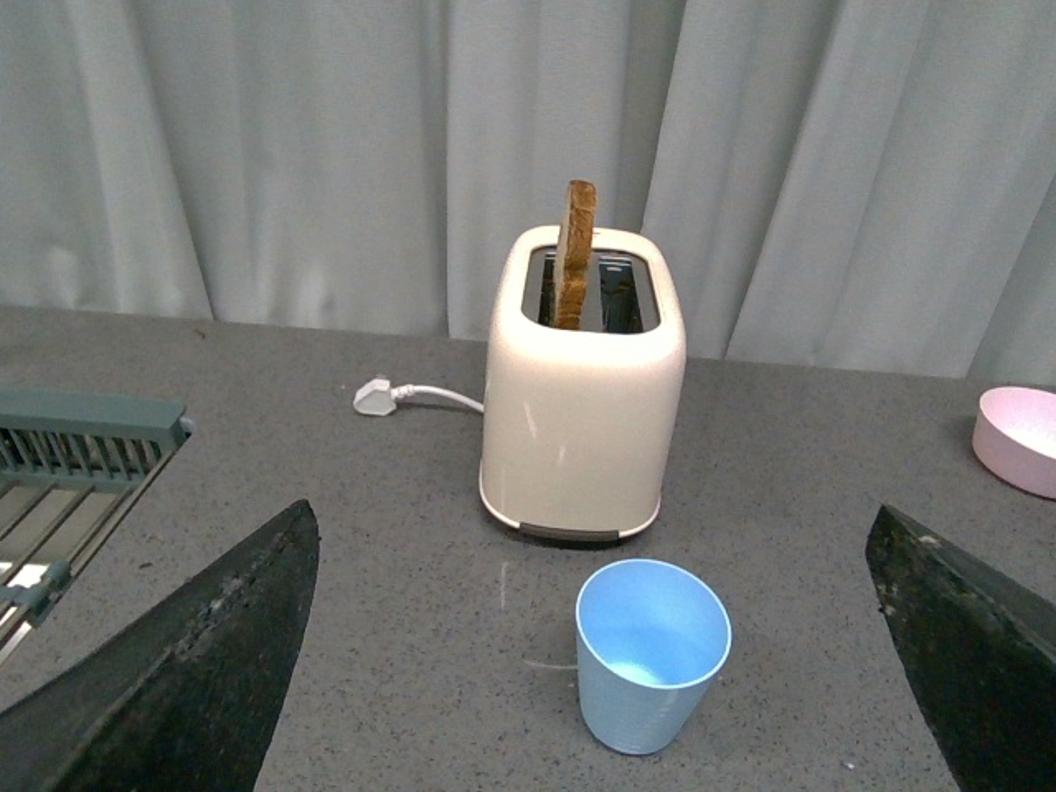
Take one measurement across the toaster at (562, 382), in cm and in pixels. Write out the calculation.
True span ≈ 12.2 cm
Endpoints: (485, 377), (678, 391)
Span in the image = sqrt((678 - 485)^2 + (391 - 377)^2) = 194 px
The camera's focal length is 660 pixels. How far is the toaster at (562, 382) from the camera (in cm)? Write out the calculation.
Depth = focal length * true span / span in the image = 660 * 12.2 / 194 = 41.5 cm
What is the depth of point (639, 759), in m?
0.353
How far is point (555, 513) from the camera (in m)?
0.450
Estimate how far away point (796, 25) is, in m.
0.546
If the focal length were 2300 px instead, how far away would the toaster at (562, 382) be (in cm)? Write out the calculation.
Depth = focal length * true span / span in the image = 2300 * 12.2 / 194 = 144.6 cm
